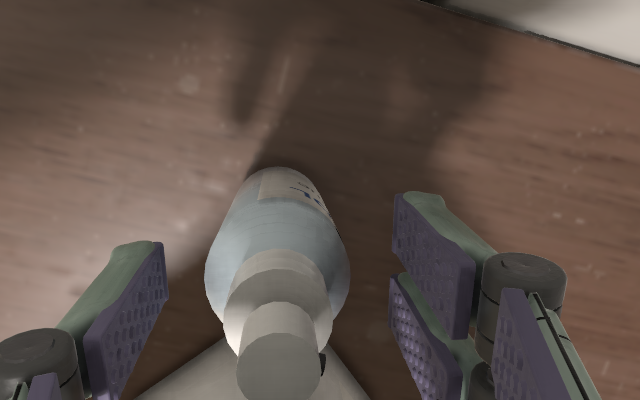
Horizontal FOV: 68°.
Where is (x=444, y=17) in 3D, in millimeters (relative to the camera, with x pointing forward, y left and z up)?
(210, -55, 81)

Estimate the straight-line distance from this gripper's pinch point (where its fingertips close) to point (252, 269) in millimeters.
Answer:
25

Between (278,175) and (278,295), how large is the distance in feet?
0.281

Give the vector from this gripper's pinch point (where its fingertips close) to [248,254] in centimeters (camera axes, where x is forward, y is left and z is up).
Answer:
(-1.0, 0.7, 1.1)

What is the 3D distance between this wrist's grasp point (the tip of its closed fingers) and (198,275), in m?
0.106

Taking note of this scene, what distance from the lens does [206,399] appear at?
181 mm

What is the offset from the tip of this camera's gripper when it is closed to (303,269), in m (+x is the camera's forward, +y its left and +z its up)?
(-0.023, -0.007, 0.009)

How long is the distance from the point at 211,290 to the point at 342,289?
0.115ft

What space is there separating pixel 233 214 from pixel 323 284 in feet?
0.136

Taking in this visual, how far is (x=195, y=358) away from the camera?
0.745ft

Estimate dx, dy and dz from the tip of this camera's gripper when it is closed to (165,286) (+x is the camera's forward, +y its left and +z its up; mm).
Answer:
(10, 35, -1)

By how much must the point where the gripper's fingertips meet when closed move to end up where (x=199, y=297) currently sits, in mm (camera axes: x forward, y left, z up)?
(97, 47, -22)

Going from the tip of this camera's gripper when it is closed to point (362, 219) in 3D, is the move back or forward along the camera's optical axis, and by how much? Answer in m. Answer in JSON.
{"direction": "forward", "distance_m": 0.097}

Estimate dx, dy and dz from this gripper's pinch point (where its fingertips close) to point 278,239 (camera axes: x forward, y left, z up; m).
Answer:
(-0.009, 0.000, 0.015)

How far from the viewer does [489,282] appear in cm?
9.0

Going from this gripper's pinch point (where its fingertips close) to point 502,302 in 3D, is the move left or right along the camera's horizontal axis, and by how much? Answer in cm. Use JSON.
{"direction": "right", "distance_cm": 4.3}

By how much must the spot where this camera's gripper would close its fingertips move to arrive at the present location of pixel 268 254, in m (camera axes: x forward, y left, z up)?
(-0.016, 0.002, 0.012)

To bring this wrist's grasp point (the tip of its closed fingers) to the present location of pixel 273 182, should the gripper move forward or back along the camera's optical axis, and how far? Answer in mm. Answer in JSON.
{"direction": "forward", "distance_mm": 38}

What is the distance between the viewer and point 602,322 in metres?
0.246

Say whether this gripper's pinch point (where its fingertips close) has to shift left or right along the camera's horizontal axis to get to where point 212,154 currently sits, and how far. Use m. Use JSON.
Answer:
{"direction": "left", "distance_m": 0.038}
